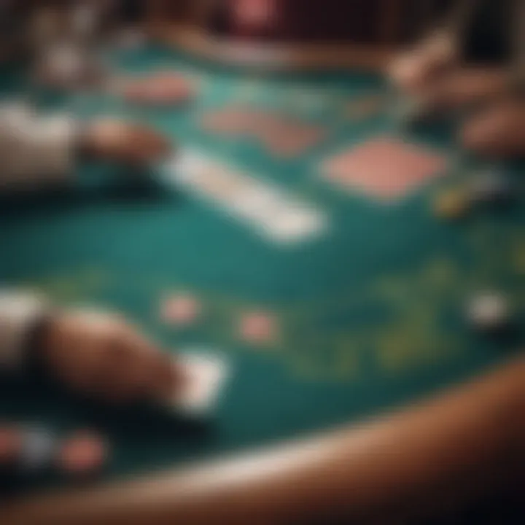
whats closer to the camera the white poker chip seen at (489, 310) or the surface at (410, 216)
the white poker chip seen at (489, 310)
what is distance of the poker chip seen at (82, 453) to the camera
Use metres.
approximately 1.169 metres
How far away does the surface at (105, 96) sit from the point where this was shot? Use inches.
approximately 77.0 inches
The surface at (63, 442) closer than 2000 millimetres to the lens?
yes
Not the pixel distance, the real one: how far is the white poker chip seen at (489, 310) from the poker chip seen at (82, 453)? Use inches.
approximately 16.0 inches
